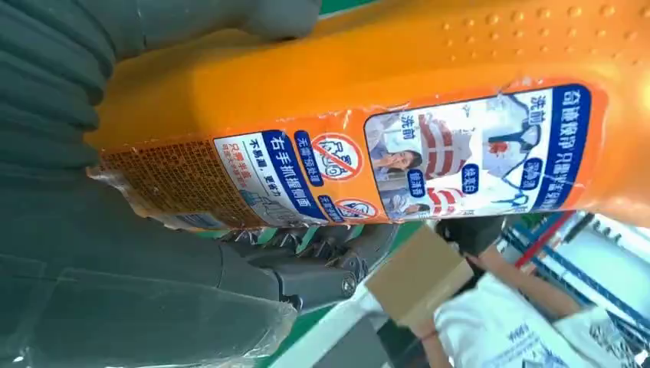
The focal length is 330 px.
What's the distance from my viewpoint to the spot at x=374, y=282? It's 74.5 cm away.
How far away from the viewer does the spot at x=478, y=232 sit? 73.6 cm.
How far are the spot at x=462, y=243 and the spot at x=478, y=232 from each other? approx 4.5 cm
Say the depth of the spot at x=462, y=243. About 76.0 cm.
